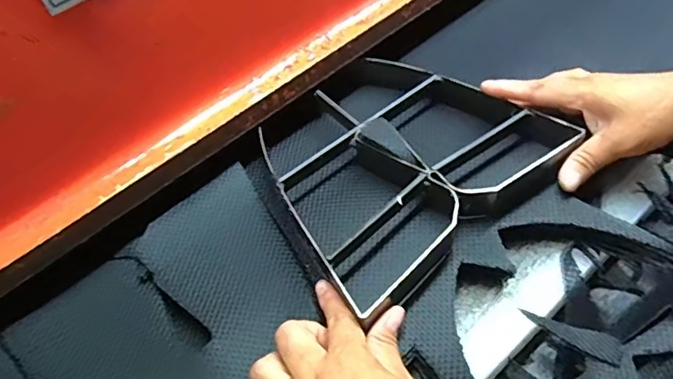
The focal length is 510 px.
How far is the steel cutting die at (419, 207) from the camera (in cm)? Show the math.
Edge pixels: (358, 321), (586, 131)
Physical size: about 25.2 cm
Size in the image = sqrt((586 - 358)^2 + (321 - 131)^2) = 297 px
Depth = focal length * physical size / size in the image = 510 * 25.2 / 297 = 43.3 cm
